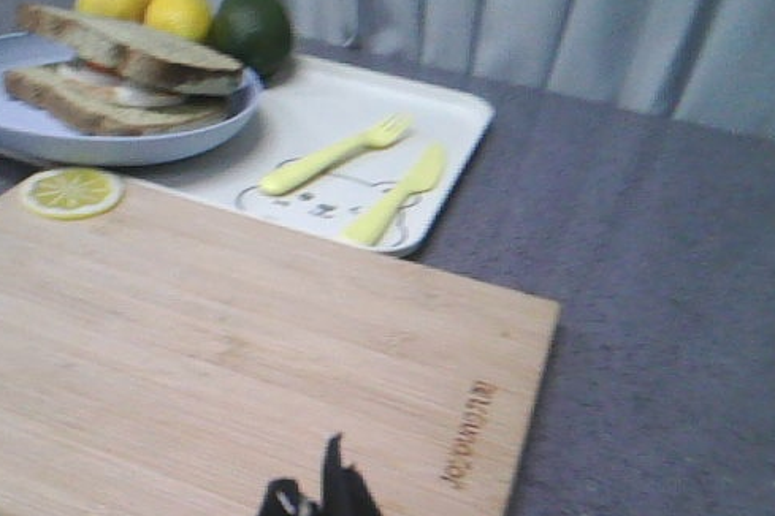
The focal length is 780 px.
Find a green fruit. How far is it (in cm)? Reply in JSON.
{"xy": [252, 32], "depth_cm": 63.3}
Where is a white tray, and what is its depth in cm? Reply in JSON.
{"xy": [327, 102], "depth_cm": 65.1}
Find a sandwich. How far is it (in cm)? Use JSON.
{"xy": [137, 79], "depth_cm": 51.7}
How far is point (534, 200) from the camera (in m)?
0.558
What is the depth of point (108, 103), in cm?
53.3
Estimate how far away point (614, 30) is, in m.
0.676
